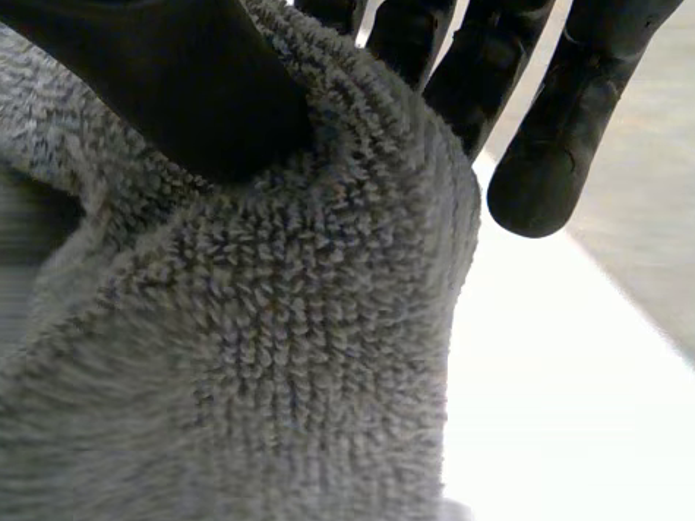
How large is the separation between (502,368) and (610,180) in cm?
28.5

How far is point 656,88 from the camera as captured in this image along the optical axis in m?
0.543

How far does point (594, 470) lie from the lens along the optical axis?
36.4 centimetres

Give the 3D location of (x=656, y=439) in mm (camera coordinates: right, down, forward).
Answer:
(221, 128, 414)

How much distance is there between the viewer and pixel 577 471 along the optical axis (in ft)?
1.167

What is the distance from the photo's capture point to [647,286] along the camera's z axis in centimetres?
55.0

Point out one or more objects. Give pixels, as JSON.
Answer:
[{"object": "towel", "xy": [280, 327]}]

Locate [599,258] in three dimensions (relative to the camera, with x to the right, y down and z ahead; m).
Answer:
(0.254, -0.002, 0.579)

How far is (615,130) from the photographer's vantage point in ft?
1.870

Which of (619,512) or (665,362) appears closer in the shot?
(619,512)

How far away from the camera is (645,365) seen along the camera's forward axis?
480mm

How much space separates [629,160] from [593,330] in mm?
191

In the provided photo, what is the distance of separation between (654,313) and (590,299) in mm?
82

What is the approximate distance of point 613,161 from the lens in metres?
0.571

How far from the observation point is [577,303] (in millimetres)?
498

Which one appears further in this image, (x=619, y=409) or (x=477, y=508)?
(x=619, y=409)

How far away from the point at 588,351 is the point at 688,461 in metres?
0.098
